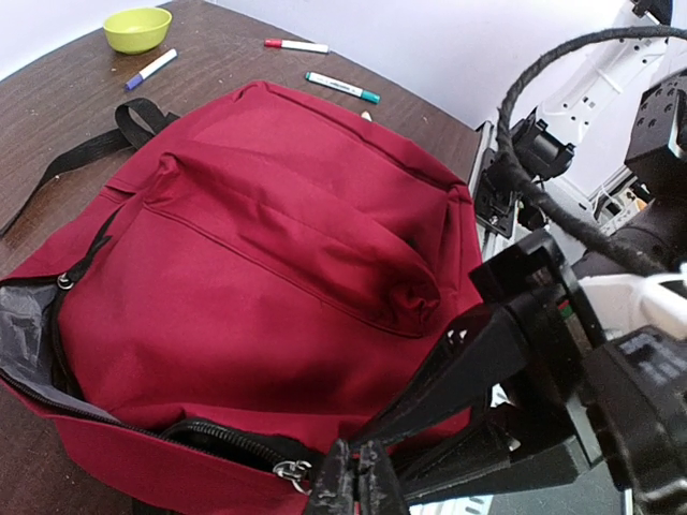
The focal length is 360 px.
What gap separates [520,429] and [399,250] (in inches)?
5.79

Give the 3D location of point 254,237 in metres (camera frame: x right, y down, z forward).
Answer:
(-0.065, -0.020, 0.232)

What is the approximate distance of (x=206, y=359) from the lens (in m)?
0.188

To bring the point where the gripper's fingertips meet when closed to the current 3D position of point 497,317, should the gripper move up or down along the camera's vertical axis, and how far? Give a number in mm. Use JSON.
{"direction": "up", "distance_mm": 38}

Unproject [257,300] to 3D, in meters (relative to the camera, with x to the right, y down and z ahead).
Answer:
(-0.060, 0.020, 0.219)

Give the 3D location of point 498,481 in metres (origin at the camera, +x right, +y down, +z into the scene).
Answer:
(0.052, 0.076, 0.106)

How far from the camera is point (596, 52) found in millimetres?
291

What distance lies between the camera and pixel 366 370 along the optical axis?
0.227 metres

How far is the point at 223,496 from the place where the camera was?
156 mm

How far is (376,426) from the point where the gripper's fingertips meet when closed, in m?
0.030

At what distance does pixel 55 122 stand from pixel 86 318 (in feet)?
1.079

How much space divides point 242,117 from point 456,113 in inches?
19.71

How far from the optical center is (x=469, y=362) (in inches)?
4.21

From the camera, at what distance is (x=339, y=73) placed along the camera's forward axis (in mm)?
560

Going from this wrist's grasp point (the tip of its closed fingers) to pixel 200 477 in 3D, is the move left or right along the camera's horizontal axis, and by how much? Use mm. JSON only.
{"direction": "left", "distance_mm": 77}

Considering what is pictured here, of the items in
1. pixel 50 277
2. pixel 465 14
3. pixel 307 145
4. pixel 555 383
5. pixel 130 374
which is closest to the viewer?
pixel 555 383

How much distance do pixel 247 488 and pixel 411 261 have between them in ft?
0.569

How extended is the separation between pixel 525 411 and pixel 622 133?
2.210 ft

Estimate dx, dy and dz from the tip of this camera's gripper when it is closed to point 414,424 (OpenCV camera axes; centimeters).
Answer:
(2.0, 0.0, 2.1)

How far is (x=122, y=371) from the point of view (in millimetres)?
169

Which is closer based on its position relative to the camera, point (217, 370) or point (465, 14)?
point (217, 370)

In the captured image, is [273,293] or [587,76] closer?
[273,293]

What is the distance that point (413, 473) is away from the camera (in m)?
0.124

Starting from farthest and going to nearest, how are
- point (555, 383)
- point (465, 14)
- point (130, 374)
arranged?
point (465, 14), point (130, 374), point (555, 383)

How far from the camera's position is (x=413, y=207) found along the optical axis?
12.16 inches

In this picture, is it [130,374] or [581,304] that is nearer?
[581,304]

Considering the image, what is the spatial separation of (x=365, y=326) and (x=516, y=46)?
581mm
